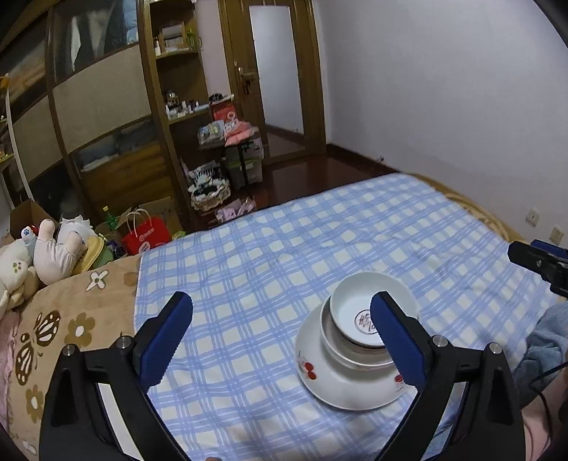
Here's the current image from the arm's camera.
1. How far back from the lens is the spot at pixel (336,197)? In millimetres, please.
621 millimetres.
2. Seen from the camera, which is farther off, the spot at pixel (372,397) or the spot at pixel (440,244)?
The spot at pixel (440,244).
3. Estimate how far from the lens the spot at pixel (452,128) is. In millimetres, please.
Looks like 1011 millimetres.
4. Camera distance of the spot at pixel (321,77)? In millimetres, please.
The depth is 1897 millimetres.
